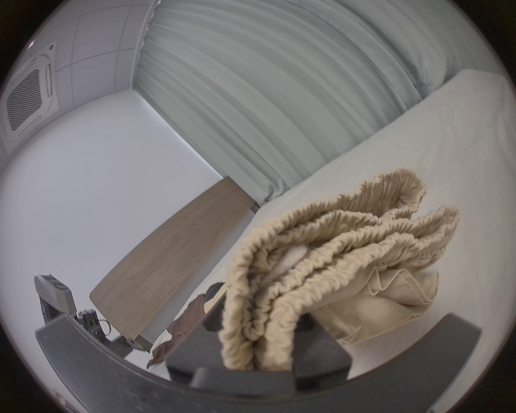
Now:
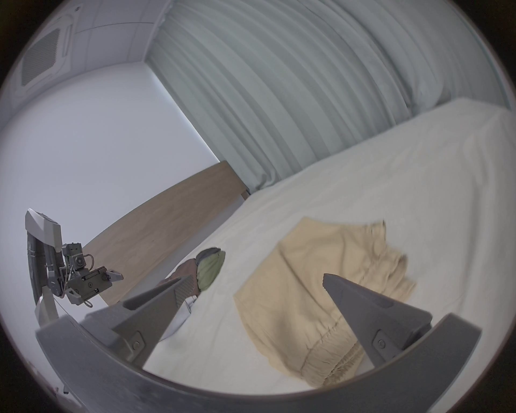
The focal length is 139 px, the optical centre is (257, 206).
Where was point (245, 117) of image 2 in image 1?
[241, 127]
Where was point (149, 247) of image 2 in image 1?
[160, 280]
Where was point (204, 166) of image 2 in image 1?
[207, 185]
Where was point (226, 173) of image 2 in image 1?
[231, 189]
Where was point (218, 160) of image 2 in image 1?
[221, 177]
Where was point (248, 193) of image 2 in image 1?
[257, 206]
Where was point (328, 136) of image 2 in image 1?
[334, 134]
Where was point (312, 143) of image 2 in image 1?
[317, 145]
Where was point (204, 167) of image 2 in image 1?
[208, 186]
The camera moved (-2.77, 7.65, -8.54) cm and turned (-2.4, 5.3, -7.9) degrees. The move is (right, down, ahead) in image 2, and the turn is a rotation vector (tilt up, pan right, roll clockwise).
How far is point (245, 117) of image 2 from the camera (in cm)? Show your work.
Same point in image 1: (241, 127)
Lens distortion: too large to triangulate
Depth by eye ≈ 105.1 cm
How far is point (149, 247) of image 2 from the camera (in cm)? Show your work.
Same point in image 1: (160, 280)
Lens distortion: too large to triangulate
Depth by eye ≈ 75.0 cm
